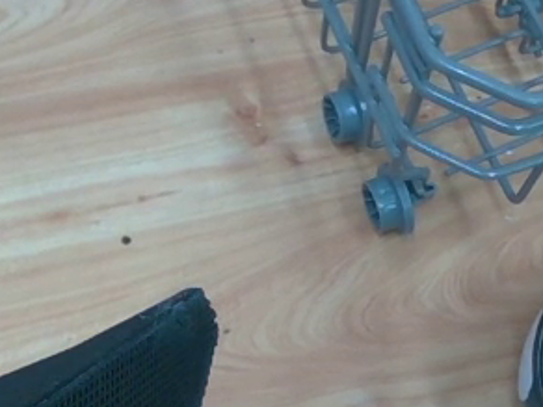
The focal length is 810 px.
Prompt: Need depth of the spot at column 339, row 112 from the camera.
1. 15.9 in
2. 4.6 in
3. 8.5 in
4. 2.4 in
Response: 1

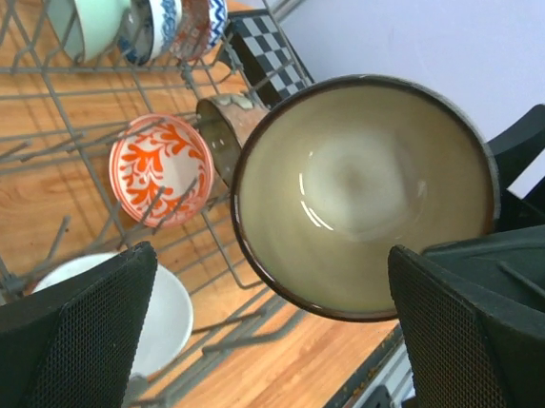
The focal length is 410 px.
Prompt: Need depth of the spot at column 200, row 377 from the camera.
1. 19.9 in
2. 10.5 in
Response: 2

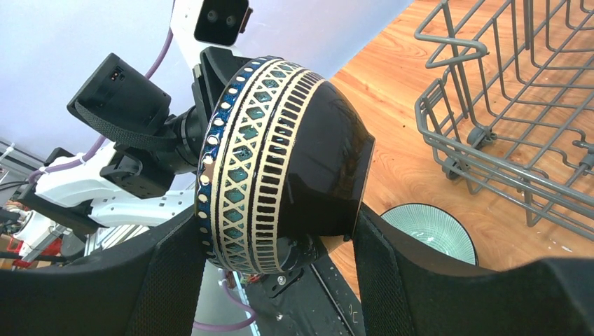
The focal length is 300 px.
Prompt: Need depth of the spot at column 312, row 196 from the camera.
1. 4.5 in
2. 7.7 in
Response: 1

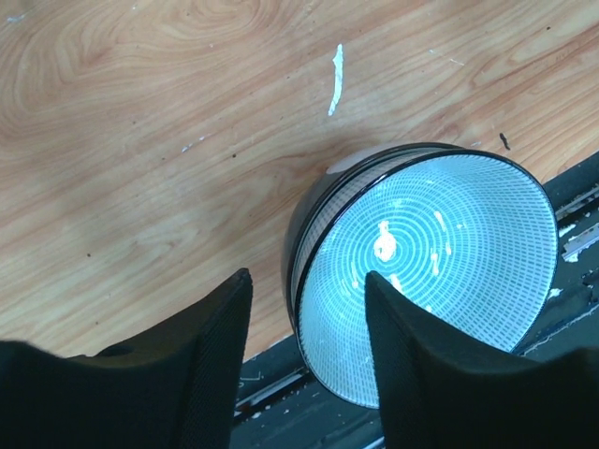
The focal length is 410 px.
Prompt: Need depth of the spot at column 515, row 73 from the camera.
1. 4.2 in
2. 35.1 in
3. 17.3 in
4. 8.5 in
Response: 4

